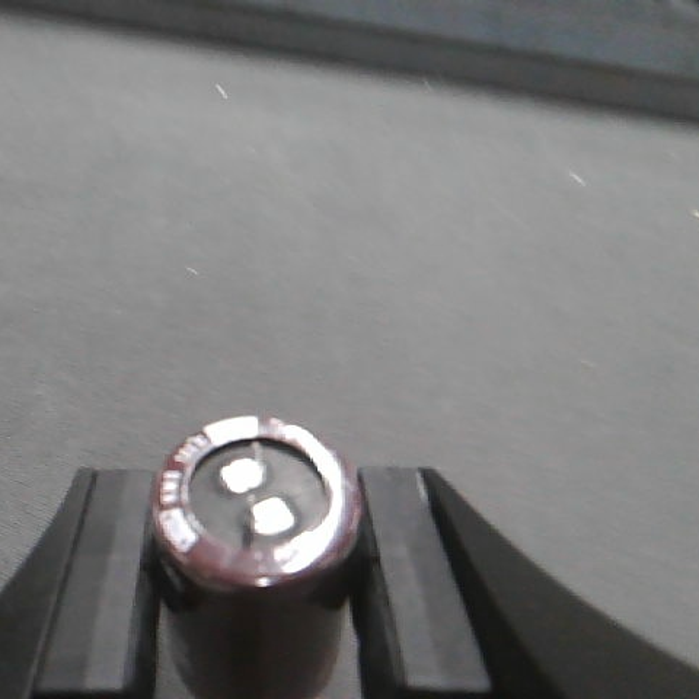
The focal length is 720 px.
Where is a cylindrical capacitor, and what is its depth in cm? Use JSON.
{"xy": [257, 506], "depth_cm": 10.1}
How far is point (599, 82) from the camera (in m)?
0.738
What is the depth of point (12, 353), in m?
0.382
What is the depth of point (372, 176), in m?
0.591
